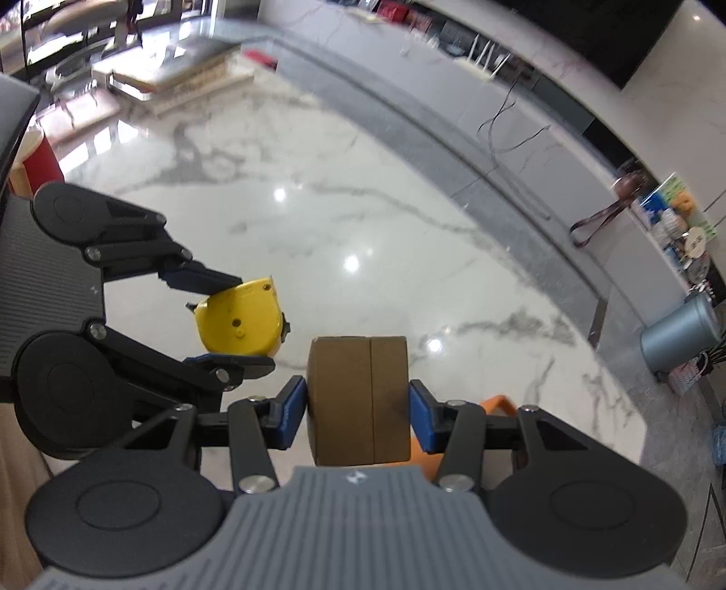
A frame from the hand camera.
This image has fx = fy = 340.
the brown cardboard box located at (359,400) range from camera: 122 mm
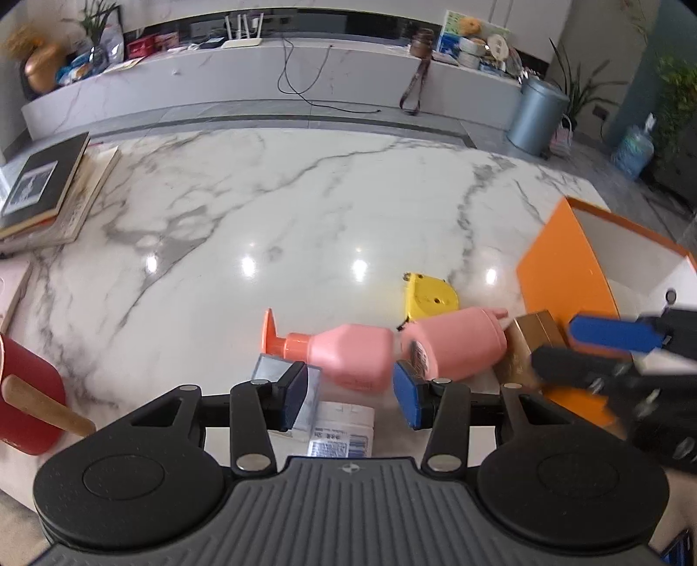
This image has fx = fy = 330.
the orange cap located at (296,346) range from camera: 240 mm
